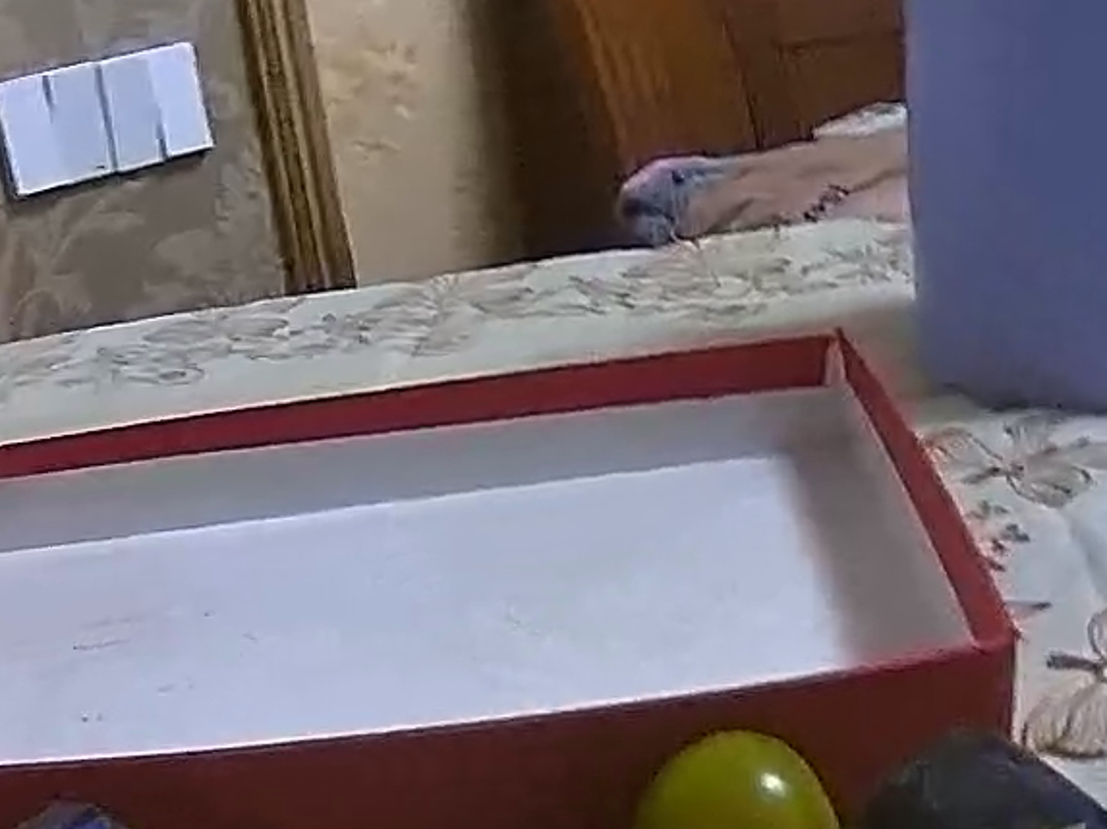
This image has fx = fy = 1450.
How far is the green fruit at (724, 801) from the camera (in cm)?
23.1
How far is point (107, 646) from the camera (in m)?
0.368
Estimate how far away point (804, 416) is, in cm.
41.9
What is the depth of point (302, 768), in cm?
24.3
